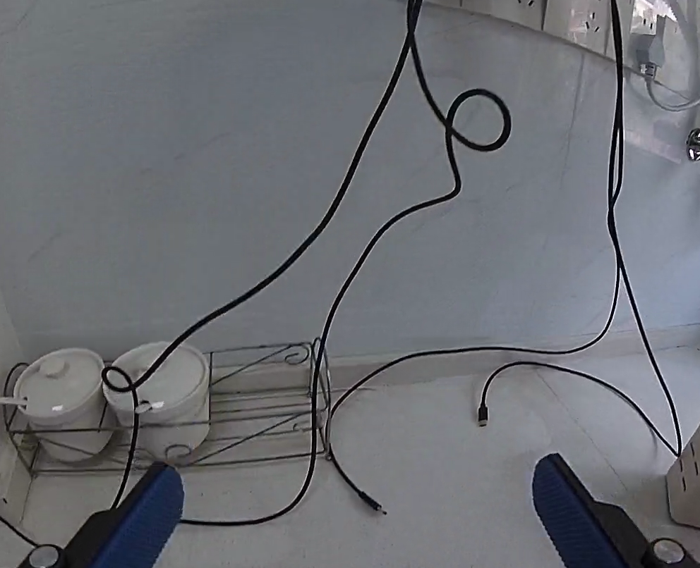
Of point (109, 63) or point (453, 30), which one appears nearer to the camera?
point (109, 63)

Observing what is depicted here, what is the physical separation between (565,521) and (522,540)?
296 mm

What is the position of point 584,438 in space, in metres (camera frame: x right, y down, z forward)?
(0.267, 0.167, 0.417)

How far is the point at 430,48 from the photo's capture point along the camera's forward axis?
13.25 inches

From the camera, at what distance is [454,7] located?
1.043 feet

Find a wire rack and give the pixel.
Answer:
(253, 409)

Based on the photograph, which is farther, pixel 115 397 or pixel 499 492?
pixel 499 492

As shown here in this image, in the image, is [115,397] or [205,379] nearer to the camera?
[115,397]

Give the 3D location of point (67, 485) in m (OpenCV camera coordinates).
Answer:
(-0.274, 0.180, 0.317)

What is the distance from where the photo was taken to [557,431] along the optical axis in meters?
0.43

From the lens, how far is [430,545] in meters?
0.30

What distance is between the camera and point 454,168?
1.299 ft

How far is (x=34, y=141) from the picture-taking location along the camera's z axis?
292 millimetres

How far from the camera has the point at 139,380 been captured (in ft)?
1.05

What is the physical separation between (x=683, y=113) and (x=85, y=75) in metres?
0.65

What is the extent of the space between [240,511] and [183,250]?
0.24m

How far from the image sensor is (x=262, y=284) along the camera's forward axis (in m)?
0.40

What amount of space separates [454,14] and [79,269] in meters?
0.41
